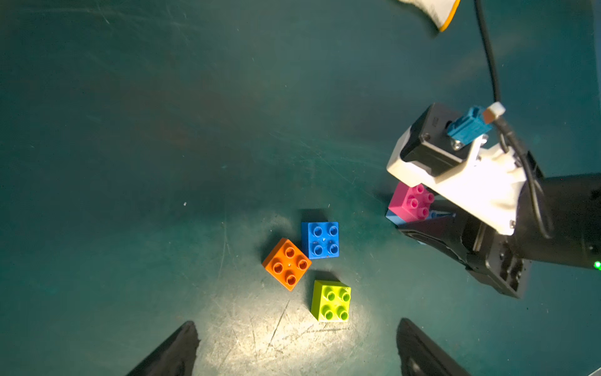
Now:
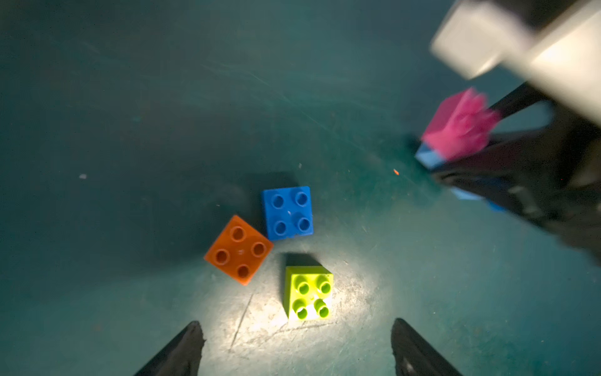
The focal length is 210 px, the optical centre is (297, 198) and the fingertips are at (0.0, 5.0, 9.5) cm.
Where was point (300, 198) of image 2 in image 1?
[332, 230]
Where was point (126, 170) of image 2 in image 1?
[213, 201]
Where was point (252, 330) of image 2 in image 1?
[286, 329]
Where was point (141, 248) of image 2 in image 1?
[217, 258]
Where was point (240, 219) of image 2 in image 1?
[290, 242]
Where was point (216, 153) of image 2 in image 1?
[273, 193]
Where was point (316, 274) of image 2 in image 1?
[339, 287]
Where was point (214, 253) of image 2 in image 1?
[273, 265]
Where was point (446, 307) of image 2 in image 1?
[431, 323]
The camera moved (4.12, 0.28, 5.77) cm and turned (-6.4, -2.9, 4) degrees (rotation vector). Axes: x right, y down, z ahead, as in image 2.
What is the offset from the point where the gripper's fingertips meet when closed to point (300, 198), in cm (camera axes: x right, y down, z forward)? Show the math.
Match in image 1: (332, 230)
Lens distortion: small
With the camera's turn undone = (332, 230) rotated by (6.4, 2.9, -4) degrees = (344, 204)
Disparity in x = 344 - 300 = 44 px
Pixels from centre = 344 - 297 = 47 px
Depth = (focal length * move right - pixels from centre * move ahead) / disparity = (210 * 4.12 - 47 * 5.77) / 44 = (865.2 - 271.19) / 44 = 594.01 / 44 = 13.5 cm
Right of the camera = (x - centre x) * depth / focal length = (300 - 297) * 13.5 / 210 = 0.2 cm
Down from the camera = (y - centre y) * depth / focal length = (198 - 198) * 13.5 / 210 = 0.0 cm
Offset = (right, down, depth) - fingertips = (0.2, 0.0, 13.5) - (0.0, 5.0, 9.5) = (0.2, -5.0, 4.0) cm
Between the fingers? no
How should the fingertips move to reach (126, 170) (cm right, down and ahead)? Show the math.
Match in image 1: (213, 201)
Lens distortion: small
With the camera's turn undone = (213, 201) rotated by (6.4, 2.9, -4) degrees = (224, 183)
Disparity in x = 224 - 126 = 98 px
Pixels from centre = 224 - 297 = -73 px
Depth = (focal length * move right - pixels from centre * move ahead) / disparity = (210 * 4.12 - (-73) * 5.77) / 98 = (865.2 - (-421.21)) / 98 = 1286.41 / 98 = 13.1 cm
Right of the camera: about -10.6 cm
Down from the camera: about -1.6 cm
Offset = (right, down, depth) - fingertips = (-10.6, -1.6, 13.1) - (0.0, 5.0, 9.5) = (-10.6, -6.6, 3.6) cm
Between the fingers? no
